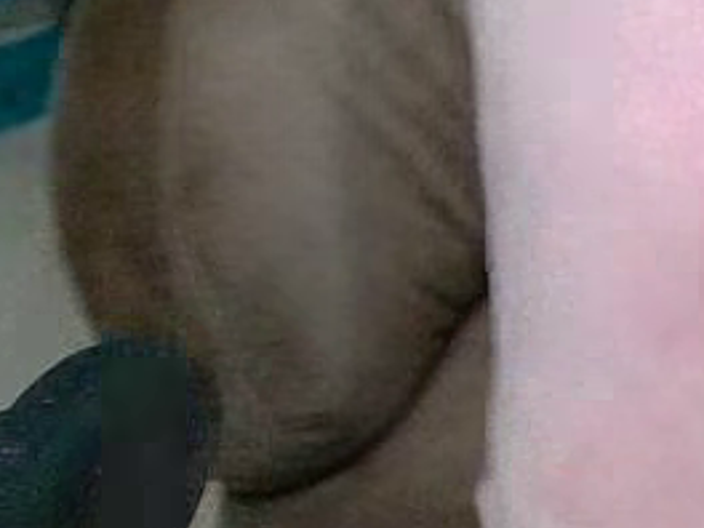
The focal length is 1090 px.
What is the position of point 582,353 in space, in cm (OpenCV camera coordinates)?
(8.9, 3.4, 41.0)

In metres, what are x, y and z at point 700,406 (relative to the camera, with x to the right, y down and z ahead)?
(0.124, 0.051, 0.374)

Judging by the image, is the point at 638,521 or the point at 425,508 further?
the point at 425,508

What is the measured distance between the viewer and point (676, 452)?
15.18 inches

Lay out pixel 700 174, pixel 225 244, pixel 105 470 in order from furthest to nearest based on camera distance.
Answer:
1. pixel 225 244
2. pixel 700 174
3. pixel 105 470

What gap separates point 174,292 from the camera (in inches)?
23.41

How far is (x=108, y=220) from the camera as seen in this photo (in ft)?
1.96

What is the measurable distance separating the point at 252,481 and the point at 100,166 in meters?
0.21

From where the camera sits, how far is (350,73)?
2.152ft

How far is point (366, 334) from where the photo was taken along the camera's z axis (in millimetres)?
661

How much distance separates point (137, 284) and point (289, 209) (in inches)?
3.68

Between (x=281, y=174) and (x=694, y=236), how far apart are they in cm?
30.8

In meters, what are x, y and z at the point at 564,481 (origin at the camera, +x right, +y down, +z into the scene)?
(0.086, 0.088, 0.430)

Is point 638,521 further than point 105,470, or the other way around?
point 638,521

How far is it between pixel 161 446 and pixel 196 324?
0.52 metres

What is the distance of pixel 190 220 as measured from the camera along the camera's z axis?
593mm

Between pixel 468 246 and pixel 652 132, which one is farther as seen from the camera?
pixel 468 246

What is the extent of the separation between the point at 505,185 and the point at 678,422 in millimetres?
120

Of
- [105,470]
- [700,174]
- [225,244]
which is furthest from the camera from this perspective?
[225,244]

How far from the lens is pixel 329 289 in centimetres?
63.9

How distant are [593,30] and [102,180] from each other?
30.9cm

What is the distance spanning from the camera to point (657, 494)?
0.40 meters

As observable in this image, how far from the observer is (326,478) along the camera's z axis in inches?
26.67
